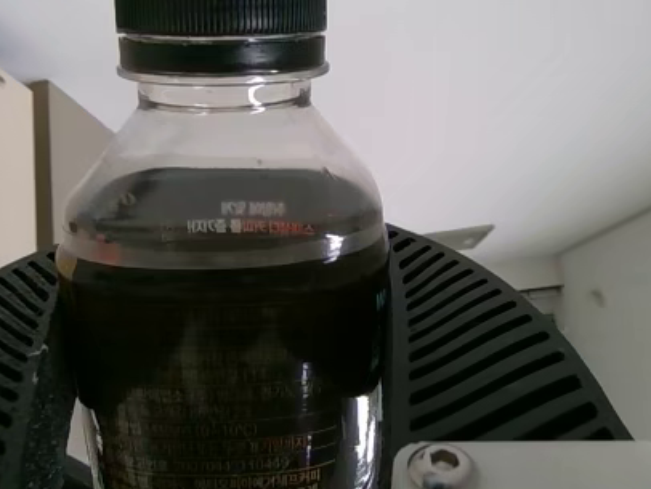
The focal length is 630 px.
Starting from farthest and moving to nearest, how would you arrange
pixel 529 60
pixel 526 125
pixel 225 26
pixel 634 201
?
pixel 634 201 > pixel 526 125 > pixel 529 60 > pixel 225 26

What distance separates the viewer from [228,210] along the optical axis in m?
0.097

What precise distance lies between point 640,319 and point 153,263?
2.524 metres

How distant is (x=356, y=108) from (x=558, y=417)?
39.68 inches

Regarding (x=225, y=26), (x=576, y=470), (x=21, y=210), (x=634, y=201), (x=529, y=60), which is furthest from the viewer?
(x=634, y=201)

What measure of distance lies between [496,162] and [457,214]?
0.364 metres

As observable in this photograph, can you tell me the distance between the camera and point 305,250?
0.098 metres

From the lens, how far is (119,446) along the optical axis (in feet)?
0.350

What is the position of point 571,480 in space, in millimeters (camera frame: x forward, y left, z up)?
(69, -26, -25)

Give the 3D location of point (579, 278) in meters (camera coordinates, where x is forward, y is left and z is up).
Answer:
(2.656, -1.045, -0.137)

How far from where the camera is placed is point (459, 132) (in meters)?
1.230

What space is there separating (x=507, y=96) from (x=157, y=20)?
1095 mm

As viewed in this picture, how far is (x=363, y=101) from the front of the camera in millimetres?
1034

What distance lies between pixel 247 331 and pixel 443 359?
0.097 ft

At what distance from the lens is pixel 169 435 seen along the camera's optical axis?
10.2 cm

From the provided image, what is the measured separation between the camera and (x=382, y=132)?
1167 millimetres

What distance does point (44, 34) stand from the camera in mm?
747

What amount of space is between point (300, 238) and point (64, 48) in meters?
0.803

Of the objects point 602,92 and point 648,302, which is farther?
point 648,302

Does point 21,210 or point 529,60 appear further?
point 529,60

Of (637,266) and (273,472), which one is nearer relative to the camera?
(273,472)

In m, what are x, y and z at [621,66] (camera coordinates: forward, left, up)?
(1.073, -0.497, 0.301)

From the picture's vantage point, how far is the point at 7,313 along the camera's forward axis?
0.327ft
